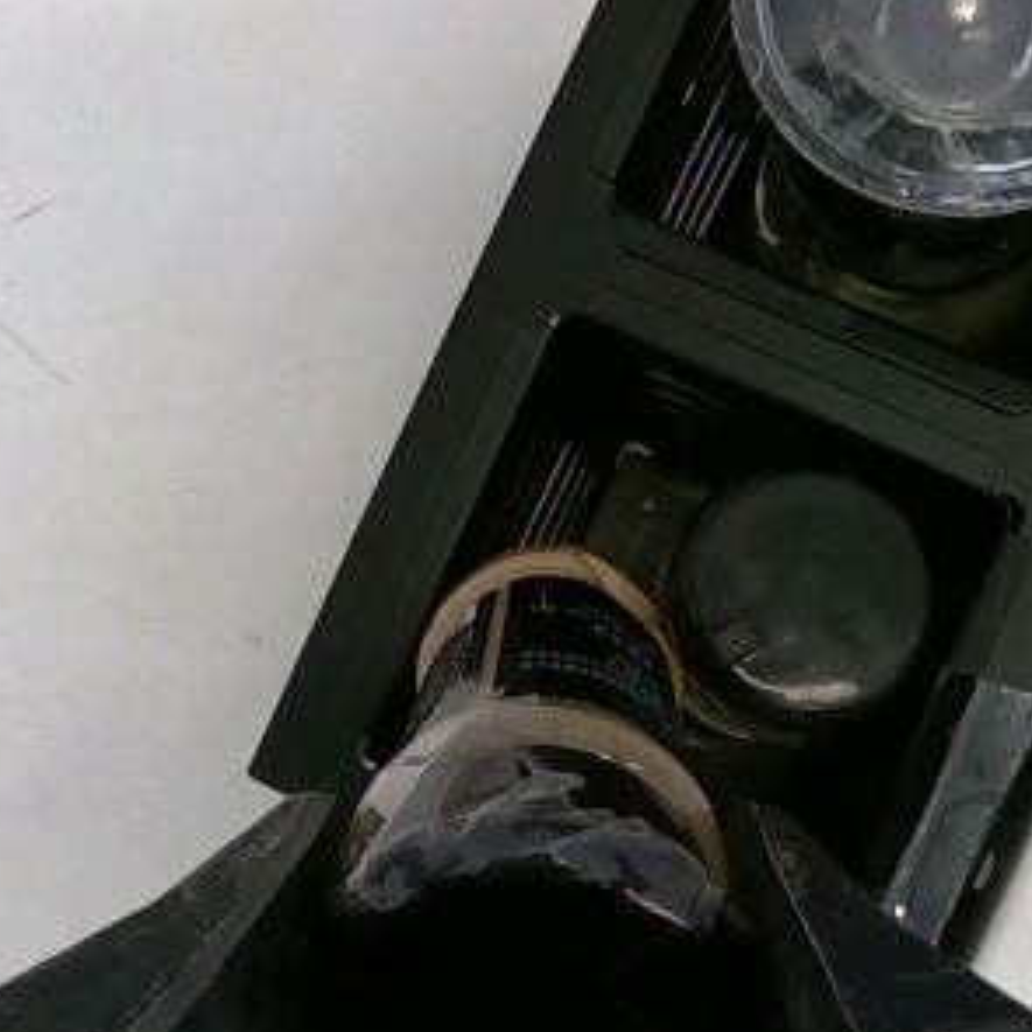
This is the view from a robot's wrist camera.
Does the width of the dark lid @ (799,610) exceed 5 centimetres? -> Nope
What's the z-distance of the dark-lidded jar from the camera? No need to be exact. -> 12 centimetres
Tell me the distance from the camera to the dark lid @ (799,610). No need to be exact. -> 20 centimetres
